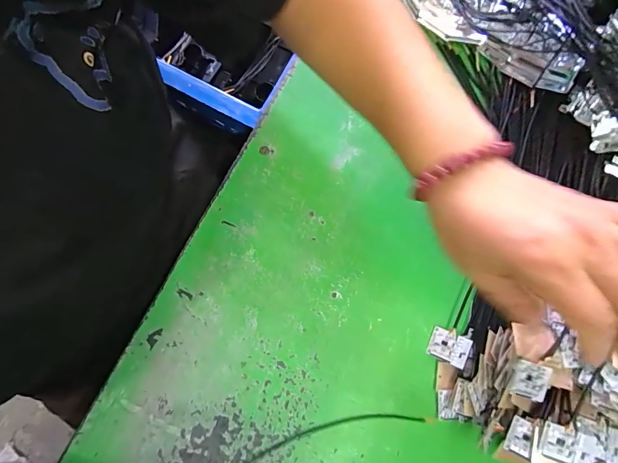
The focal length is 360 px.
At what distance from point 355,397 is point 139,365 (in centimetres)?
18.9

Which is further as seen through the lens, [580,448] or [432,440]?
[432,440]

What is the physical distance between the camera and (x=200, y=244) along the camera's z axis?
0.334 meters

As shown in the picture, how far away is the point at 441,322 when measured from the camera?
0.317 m

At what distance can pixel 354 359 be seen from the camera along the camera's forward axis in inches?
12.31

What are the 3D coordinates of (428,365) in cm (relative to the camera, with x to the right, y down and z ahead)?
(10.6, 11.8, 31.3)

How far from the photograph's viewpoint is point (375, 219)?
33.2 cm

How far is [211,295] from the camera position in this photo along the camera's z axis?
32.3 centimetres

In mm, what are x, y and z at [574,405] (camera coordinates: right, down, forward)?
(194, 128, 257)

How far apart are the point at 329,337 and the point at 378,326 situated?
45 millimetres

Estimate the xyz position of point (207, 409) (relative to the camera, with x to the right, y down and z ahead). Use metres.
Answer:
(-0.086, 0.152, 0.304)

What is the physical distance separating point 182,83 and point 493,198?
337mm

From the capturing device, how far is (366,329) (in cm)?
31.8

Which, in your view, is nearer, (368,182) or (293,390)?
(293,390)

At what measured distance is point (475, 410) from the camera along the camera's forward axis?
0.285 metres

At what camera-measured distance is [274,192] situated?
1.134ft

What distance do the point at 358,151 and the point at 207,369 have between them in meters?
0.242

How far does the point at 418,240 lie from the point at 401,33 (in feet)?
0.552

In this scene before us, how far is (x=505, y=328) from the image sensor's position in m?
0.290

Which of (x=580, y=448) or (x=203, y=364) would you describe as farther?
(x=203, y=364)

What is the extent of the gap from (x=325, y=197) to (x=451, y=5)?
228mm
